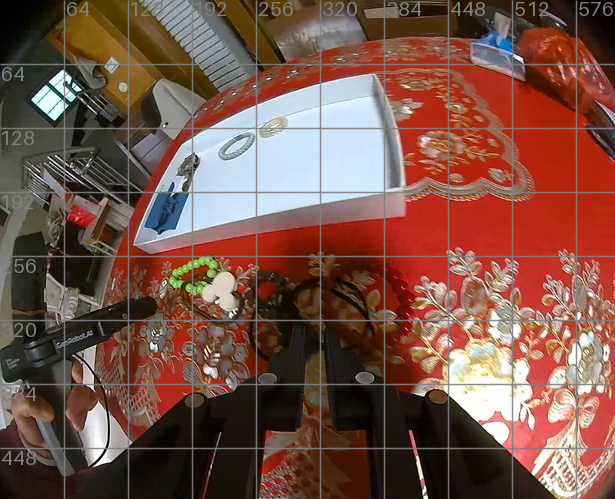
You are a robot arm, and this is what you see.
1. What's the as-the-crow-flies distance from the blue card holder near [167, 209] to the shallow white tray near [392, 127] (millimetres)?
295 millimeters.
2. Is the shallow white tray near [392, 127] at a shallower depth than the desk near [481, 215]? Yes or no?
No.
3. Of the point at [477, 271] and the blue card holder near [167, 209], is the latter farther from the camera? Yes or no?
Yes.
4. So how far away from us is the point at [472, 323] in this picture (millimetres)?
123 millimeters.
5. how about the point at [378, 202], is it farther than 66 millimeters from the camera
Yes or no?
Yes.
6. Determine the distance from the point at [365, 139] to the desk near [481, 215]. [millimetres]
136 millimeters.
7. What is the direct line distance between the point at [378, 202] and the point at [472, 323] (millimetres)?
103 millimeters.
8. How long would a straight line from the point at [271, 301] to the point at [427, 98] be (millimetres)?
296 millimeters.
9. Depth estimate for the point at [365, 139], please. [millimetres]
210 millimeters.
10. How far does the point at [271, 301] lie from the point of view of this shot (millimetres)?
184 millimeters.
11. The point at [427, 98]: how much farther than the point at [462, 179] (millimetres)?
50 millimeters.
